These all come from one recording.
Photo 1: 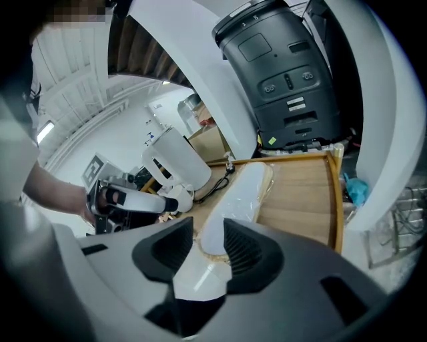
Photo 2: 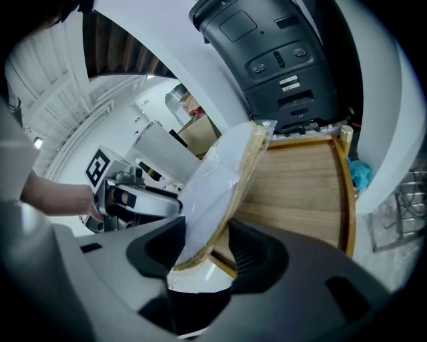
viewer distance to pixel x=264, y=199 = 17.8 centimeters.
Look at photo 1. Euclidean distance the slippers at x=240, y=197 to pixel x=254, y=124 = 94.1 centimeters.
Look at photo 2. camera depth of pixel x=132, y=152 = 25.7 centimeters.
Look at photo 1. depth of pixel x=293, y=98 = 38.9 centimeters.
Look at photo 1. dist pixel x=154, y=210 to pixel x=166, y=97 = 428.0 centimeters.
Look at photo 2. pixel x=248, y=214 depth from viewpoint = 18.1 centimeters.
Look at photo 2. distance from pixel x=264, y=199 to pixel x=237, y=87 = 101.5 centimeters.
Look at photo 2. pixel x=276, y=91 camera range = 39.7 centimeters.
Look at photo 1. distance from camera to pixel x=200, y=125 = 131.3 centimeters.
